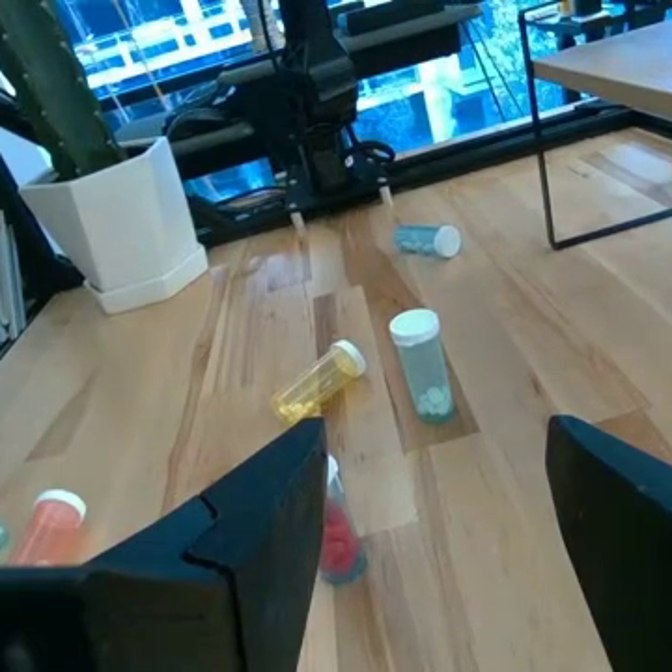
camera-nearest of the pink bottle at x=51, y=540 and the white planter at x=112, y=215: The pink bottle.
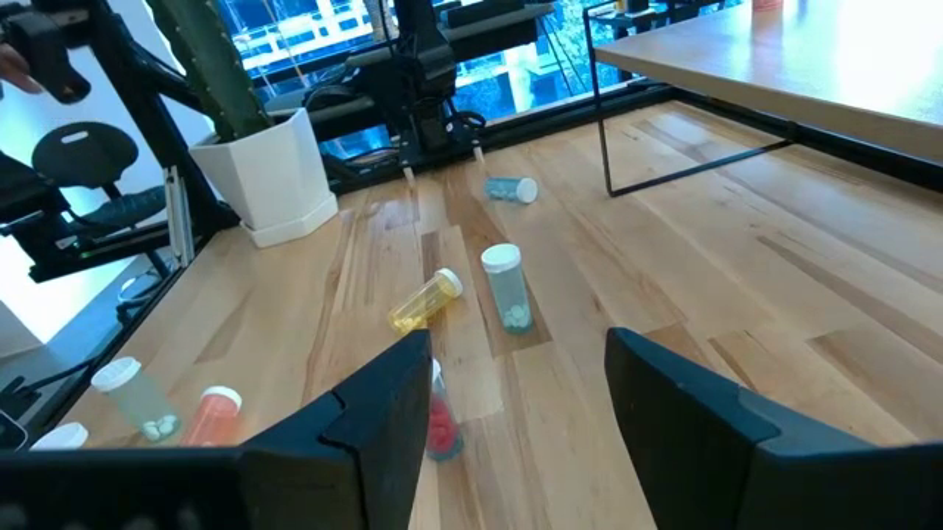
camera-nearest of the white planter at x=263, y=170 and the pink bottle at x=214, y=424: The pink bottle.
